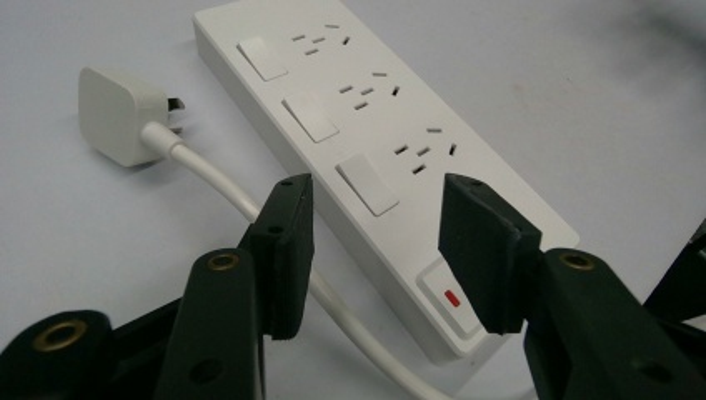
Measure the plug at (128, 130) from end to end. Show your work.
Real size ≈ 3.8 cm
Opposite edges: (127, 165), (131, 77)
Size in the image = √((131 − 127)² + (165 − 77)²) = 88 px
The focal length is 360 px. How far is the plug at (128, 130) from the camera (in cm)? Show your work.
Distance from the camera = focal length × real size ÷ size in the image = 360 × 3.8 ÷ 88 = 15.5 cm
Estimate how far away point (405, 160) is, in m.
0.17
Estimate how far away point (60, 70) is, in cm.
19.1
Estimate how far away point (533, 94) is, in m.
0.25
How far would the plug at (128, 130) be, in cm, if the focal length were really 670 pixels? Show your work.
Distance from the camera = focal length × real size ÷ size in the image = 670 × 3.8 ÷ 88 = 28.9 cm
